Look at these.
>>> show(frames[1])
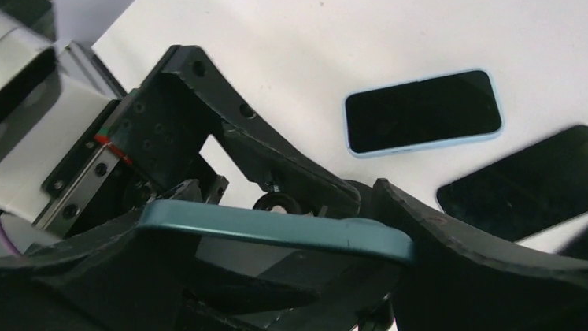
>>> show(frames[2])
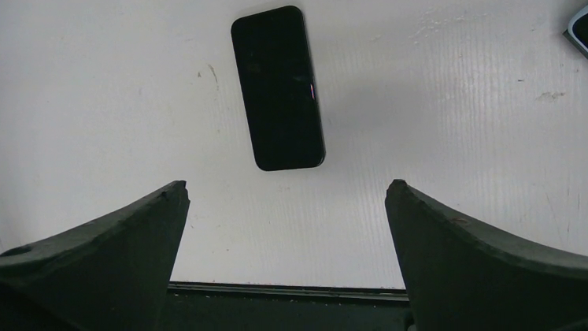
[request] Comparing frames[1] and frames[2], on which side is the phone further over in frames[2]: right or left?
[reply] left
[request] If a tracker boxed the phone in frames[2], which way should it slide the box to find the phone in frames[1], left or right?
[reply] right
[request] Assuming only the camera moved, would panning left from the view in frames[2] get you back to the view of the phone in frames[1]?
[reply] yes
